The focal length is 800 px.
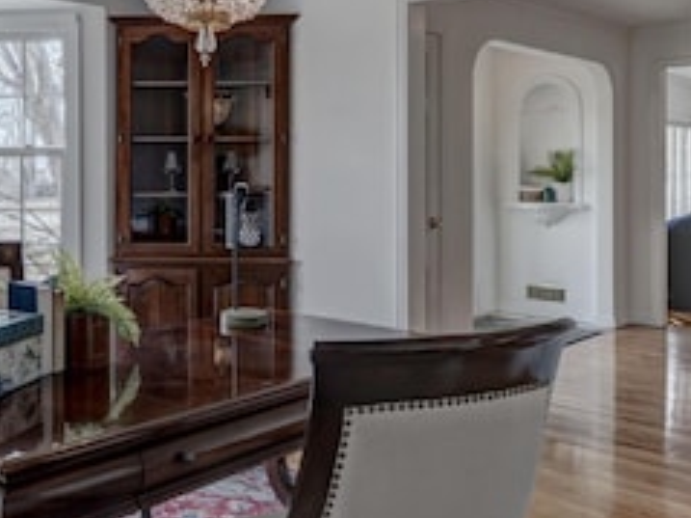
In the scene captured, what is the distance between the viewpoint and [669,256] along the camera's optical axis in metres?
8.01

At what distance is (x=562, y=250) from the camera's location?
25.2 feet

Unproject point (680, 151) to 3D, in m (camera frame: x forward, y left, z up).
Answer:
(9.17, -3.29, 1.16)

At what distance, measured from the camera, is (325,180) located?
445cm

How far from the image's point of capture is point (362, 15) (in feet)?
13.8

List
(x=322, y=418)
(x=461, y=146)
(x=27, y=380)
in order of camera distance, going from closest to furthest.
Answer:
(x=322, y=418)
(x=27, y=380)
(x=461, y=146)

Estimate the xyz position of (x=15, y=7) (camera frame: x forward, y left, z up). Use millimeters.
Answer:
(4097, 1830, 1401)

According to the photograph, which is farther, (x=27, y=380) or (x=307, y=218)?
(x=307, y=218)

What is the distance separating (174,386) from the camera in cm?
188

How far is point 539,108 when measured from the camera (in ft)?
25.9

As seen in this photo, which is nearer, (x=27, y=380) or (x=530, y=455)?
(x=530, y=455)

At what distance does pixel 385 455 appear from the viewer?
50.0 inches

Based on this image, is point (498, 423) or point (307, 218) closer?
point (498, 423)

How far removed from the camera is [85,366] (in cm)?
203

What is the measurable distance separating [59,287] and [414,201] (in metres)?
2.57

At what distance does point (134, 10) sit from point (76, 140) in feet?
2.77

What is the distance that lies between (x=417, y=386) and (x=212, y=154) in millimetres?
3313

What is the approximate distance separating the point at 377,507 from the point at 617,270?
6488 mm

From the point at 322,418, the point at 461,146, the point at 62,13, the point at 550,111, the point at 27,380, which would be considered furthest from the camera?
the point at 550,111

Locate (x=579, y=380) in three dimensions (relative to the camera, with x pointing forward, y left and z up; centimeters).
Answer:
(550, -135, -71)

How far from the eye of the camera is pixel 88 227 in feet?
14.2

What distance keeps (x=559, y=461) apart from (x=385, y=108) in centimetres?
182

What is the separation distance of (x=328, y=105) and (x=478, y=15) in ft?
5.56
